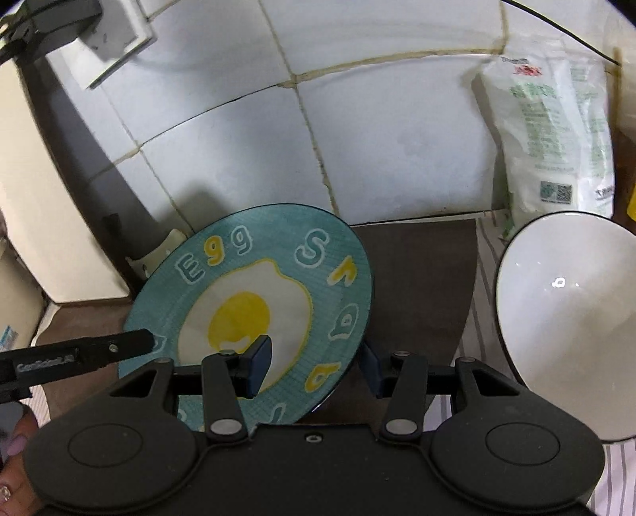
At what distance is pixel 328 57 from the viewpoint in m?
0.15

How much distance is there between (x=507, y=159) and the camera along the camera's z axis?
0.16m

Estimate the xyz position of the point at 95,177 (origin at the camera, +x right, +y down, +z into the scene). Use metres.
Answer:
(-0.231, -0.104, 0.240)

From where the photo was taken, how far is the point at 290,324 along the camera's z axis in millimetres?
195

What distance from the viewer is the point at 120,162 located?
0.750ft

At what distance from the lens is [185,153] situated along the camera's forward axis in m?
0.22

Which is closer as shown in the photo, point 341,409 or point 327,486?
point 327,486

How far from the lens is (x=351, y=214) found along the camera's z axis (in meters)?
0.25

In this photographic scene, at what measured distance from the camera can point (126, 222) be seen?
0.28m

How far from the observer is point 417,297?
0.18 meters

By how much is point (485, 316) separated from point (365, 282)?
0.08m

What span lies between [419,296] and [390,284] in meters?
0.02

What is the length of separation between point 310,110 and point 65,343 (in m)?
0.21

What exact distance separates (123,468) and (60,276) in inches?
15.88

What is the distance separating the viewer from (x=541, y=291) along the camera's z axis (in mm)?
122

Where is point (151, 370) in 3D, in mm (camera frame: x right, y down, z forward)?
(-51, 30, 80)

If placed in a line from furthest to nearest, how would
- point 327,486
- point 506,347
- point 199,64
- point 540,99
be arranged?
point 199,64 → point 540,99 → point 506,347 → point 327,486

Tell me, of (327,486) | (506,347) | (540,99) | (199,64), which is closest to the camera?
(327,486)

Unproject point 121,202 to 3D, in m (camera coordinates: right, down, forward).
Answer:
(-0.209, -0.079, 0.267)

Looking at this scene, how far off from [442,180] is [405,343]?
131 millimetres

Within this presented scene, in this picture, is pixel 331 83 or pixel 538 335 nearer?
pixel 538 335

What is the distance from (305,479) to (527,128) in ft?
0.67

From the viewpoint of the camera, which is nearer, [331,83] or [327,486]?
[327,486]
